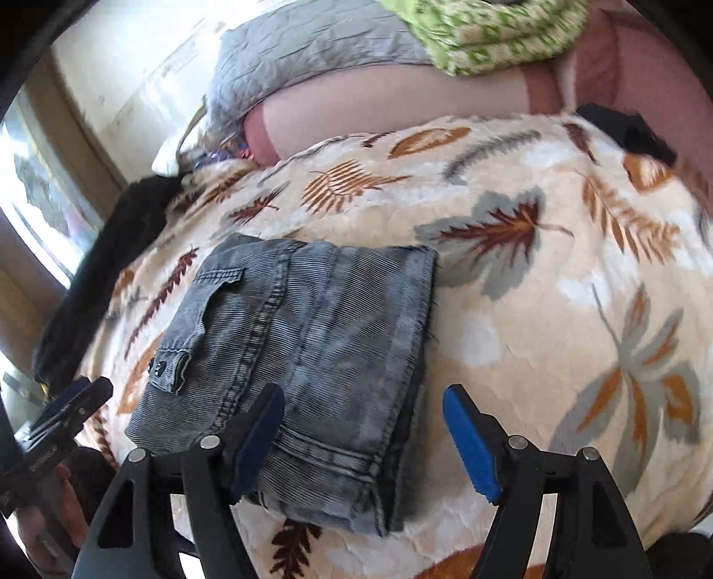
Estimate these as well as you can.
nearest pick (point <295, 334>, point <514, 391>):
point <514, 391>
nearest pick (point <530, 423>, point <147, 357>):
point <530, 423>
nearest pick (point <186, 144>, point <358, 271>):
point <358, 271>
viewer distance to point <346, 194> (m):
0.34
